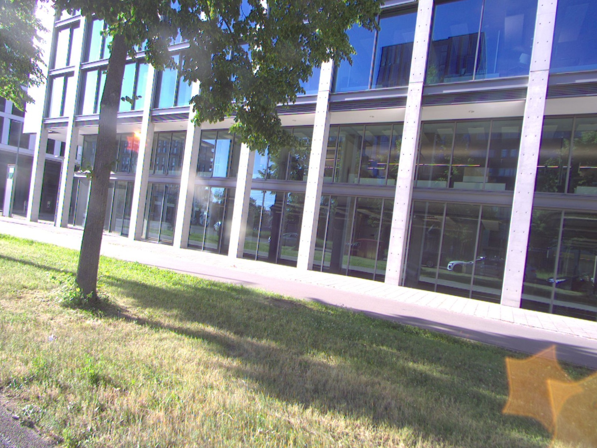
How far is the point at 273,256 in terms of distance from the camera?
66.8ft

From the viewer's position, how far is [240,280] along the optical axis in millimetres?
10876

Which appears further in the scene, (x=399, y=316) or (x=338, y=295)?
(x=338, y=295)

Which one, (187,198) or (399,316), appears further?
(187,198)

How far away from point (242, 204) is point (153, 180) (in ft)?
28.9

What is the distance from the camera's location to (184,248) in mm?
19181

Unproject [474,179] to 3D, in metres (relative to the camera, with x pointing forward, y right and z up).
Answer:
(23.47, 10.85, 2.66)

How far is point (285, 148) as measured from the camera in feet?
19.8

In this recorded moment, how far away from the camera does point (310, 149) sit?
6124 mm

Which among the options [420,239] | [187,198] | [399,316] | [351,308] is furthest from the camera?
[187,198]

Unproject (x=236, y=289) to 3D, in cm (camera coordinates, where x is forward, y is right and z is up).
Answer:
(893, -154, -155)

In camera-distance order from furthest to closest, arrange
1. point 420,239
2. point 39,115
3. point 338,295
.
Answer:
point 39,115 > point 420,239 > point 338,295

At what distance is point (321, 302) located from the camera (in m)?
8.61

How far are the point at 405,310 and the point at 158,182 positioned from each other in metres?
18.3

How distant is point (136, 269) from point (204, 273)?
7.00 ft

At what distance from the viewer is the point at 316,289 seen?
1061 cm

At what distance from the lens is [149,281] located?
8127 millimetres

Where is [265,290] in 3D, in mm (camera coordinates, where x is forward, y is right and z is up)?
(8956, -812, -1567)

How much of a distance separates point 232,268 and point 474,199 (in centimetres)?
949

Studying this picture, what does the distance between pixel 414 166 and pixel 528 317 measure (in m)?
6.11

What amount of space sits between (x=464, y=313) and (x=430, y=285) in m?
6.98

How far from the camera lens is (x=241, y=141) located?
24.1ft

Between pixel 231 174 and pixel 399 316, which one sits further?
pixel 231 174
